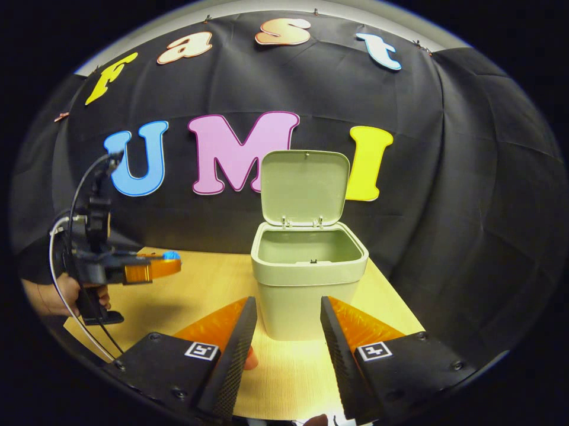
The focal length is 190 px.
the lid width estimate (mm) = 191
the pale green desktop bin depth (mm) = 509
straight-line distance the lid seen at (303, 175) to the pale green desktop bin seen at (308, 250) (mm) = 233
